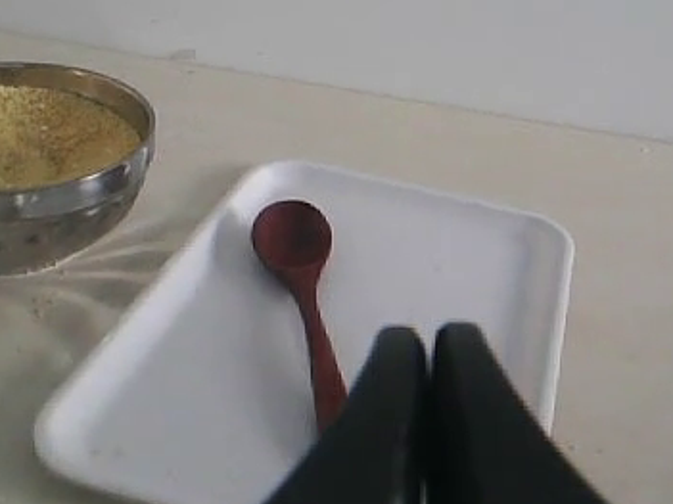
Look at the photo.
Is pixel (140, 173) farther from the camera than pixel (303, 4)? No.
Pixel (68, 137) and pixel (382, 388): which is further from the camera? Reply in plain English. pixel (68, 137)
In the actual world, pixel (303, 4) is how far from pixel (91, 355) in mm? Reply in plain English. Somewhere around 333 millimetres.
